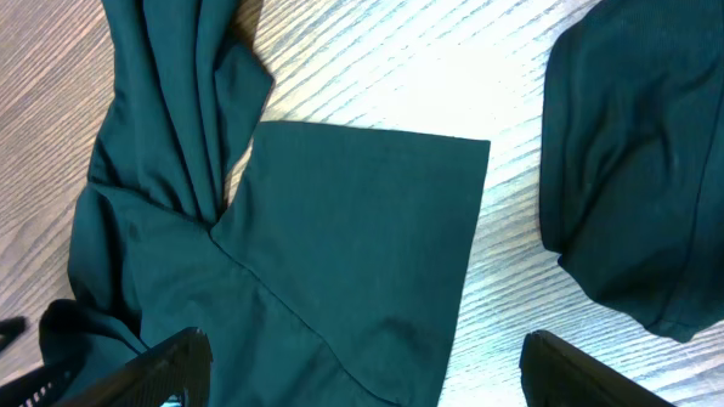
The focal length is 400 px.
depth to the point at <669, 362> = 21.6 centimetres
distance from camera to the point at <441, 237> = 24.7 centimetres
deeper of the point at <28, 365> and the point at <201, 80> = The point at <28, 365>
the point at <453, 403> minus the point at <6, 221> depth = -11.3 centimetres
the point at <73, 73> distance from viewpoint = 32.4 centimetres
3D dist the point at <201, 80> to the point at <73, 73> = 13.9 centimetres
